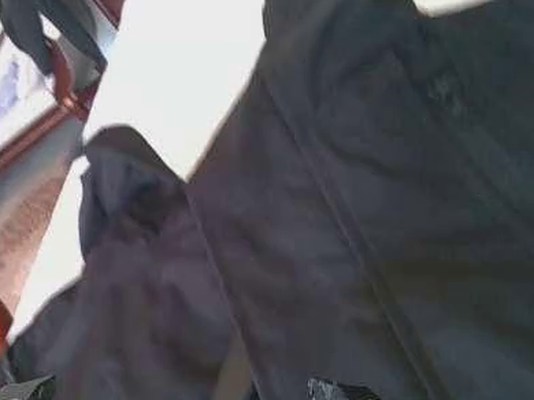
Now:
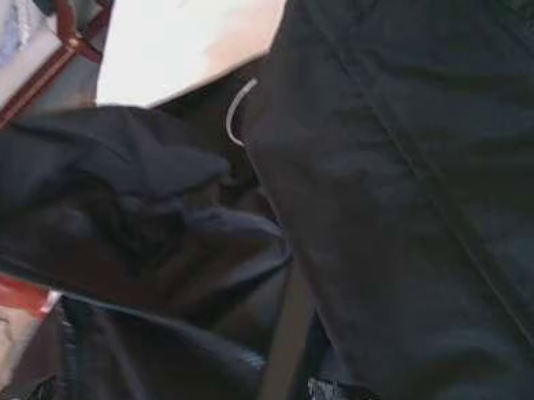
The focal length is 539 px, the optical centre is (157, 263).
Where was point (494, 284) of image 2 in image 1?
[423, 372]
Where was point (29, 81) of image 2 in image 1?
[21, 135]
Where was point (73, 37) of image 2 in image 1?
[68, 98]
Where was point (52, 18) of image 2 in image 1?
[50, 78]
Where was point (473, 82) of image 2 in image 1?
[414, 176]
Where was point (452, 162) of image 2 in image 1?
[391, 249]
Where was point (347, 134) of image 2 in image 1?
[296, 214]
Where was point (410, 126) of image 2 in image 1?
[355, 212]
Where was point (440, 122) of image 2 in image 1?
[382, 210]
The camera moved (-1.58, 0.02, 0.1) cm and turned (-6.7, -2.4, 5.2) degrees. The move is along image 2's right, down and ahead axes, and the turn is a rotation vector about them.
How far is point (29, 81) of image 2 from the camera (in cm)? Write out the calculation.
Match in image 1: (21, 135)
Lens distortion: small
Without the rotation = (21, 135) rotated by (6.7, 2.4, -5.2) degrees = (26, 80)
Parallax in x = 26 - 29 = -3 px, too small to triangulate
Depth ~ 304.7 cm
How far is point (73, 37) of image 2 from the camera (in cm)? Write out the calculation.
Match in image 1: (68, 98)
Lens distortion: small
Without the rotation = (68, 98) rotated by (6.7, 2.4, -5.2) degrees = (70, 36)
Parallax in x = 70 - 73 = -3 px, too small to triangulate
Depth ~ 283.2 cm
